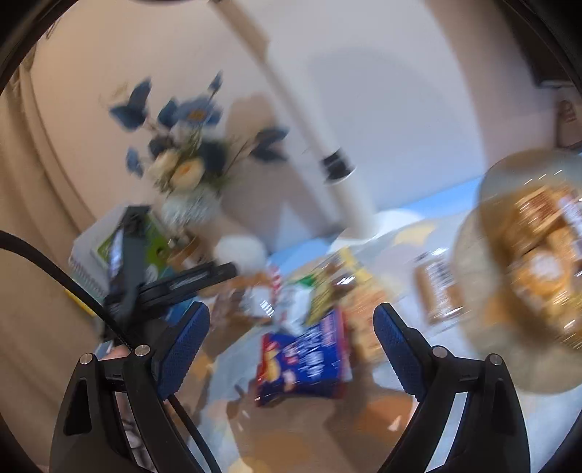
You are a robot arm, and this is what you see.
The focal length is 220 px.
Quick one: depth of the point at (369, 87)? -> 24.5 centimetres
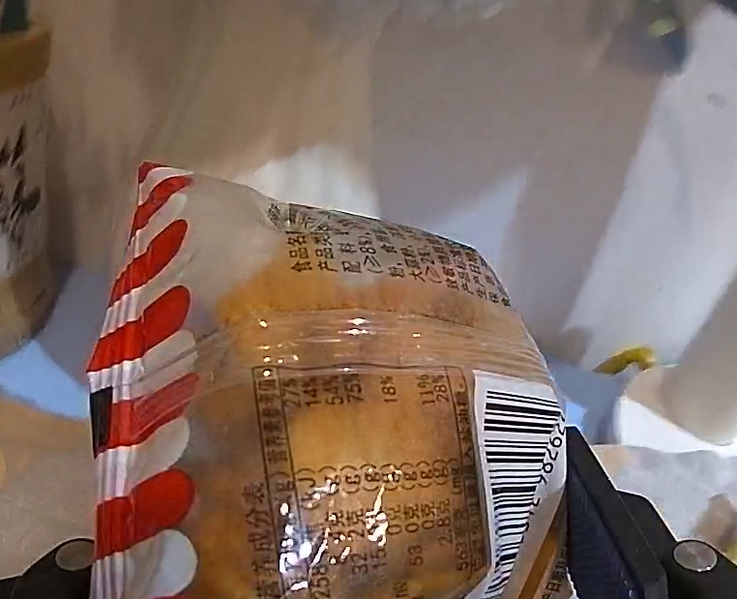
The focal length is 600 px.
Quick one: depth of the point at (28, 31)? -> 16.7 centimetres
